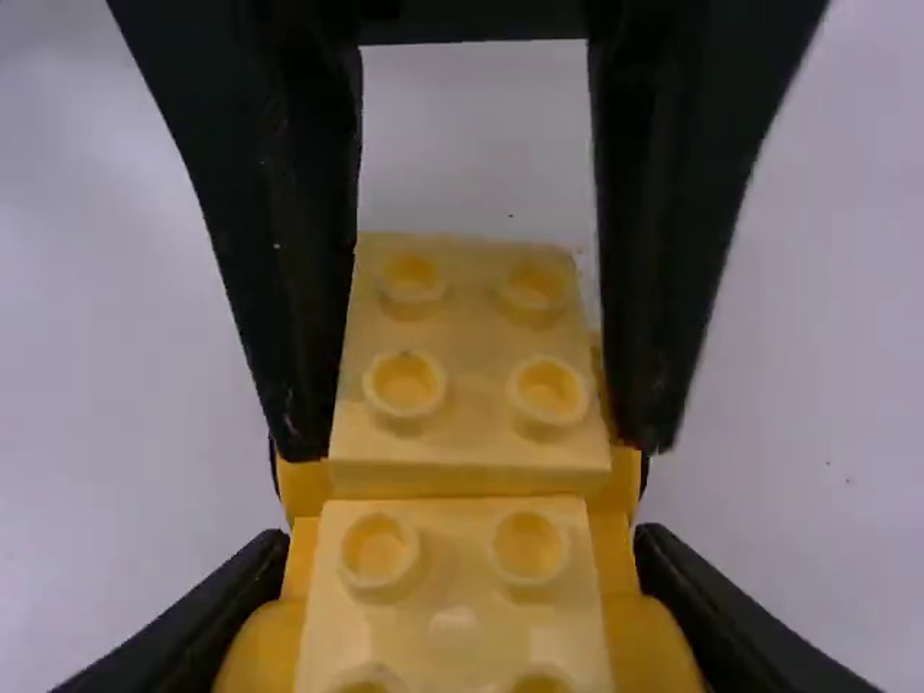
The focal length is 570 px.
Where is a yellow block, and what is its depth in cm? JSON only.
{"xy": [438, 595], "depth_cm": 6.0}
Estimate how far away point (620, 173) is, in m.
0.08
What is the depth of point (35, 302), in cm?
14.2
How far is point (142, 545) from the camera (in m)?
0.10
